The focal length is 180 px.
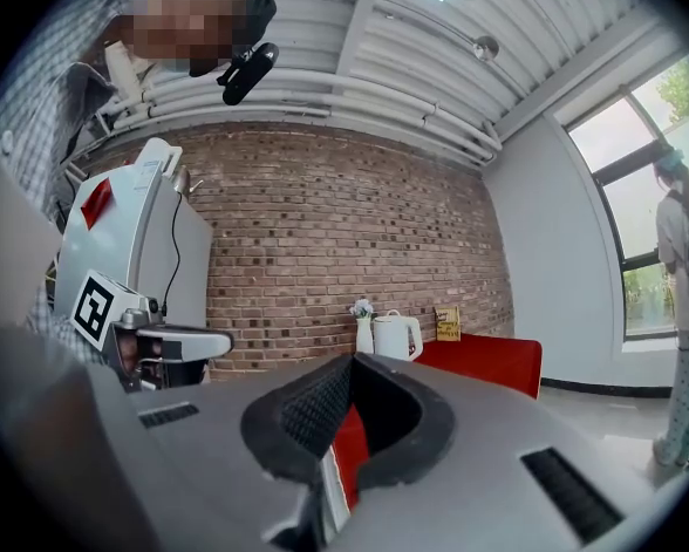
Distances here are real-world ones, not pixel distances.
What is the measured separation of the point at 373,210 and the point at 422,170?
0.760 metres

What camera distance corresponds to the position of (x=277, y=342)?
3.082ft

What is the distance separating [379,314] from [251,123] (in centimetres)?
180.2

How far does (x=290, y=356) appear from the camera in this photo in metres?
0.943

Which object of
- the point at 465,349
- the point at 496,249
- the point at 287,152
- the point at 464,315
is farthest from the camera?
the point at 496,249

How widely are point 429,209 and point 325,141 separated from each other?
103.5 cm

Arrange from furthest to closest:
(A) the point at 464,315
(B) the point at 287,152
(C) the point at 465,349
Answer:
1. (A) the point at 464,315
2. (B) the point at 287,152
3. (C) the point at 465,349

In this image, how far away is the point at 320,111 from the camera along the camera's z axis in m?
1.075

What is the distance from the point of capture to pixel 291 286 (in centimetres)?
100.4

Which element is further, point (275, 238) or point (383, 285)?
point (383, 285)

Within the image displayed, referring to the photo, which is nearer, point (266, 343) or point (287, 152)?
point (266, 343)

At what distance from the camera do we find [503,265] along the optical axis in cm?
150.2

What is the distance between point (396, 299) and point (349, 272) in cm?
36.5

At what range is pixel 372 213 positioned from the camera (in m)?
1.196

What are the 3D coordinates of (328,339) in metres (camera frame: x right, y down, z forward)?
(-0.094, 0.371, 1.007)

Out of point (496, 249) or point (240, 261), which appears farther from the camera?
point (496, 249)

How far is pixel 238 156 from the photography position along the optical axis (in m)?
1.026

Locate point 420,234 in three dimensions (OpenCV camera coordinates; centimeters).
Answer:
(58.3, -31.6, 127.0)

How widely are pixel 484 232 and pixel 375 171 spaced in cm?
128.7

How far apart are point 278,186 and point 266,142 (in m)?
0.451

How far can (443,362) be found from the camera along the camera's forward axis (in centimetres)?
74.0

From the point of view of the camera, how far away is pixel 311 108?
1047mm

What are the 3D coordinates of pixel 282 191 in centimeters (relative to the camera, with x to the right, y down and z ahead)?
(-41.1, -55.4, 106.9)
